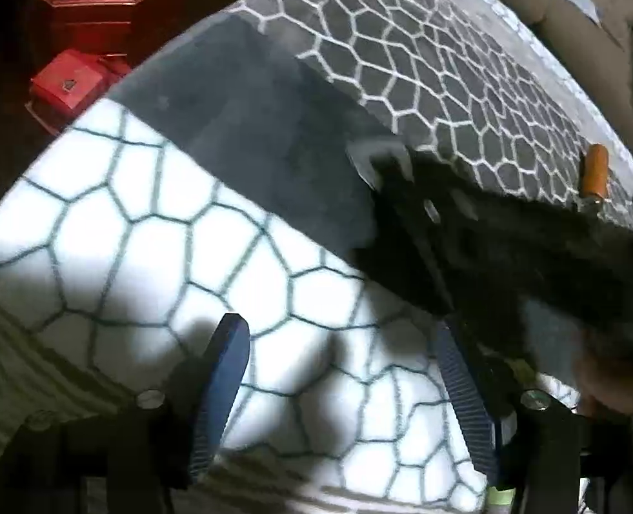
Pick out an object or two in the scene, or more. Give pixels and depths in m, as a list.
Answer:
- flat steel bottle opener [376,155]: 0.210 m
- orange-handled knife [595,178]: 0.326 m

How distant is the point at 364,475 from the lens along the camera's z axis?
0.496ft

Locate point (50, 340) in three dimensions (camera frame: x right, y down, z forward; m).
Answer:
(-0.092, 0.031, 0.113)

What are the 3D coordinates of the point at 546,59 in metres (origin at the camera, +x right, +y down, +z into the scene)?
(0.315, -0.267, 0.430)

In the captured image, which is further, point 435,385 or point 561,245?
point 435,385

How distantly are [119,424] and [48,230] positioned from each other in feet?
0.290

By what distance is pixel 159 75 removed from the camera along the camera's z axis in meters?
0.162

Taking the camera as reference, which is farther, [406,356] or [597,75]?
[597,75]

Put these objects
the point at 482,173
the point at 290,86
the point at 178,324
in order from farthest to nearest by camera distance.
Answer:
the point at 482,173 > the point at 290,86 > the point at 178,324

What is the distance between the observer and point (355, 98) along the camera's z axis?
21.6 cm

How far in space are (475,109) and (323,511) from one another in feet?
0.942

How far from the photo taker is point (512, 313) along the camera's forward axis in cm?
22.6

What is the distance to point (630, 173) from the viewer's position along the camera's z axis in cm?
47.8

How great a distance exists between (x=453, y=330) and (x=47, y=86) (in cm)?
44.7

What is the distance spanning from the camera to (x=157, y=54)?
6.49 inches

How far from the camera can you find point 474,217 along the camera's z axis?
0.394 ft

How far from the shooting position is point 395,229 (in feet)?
0.655

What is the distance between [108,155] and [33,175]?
0.033 metres
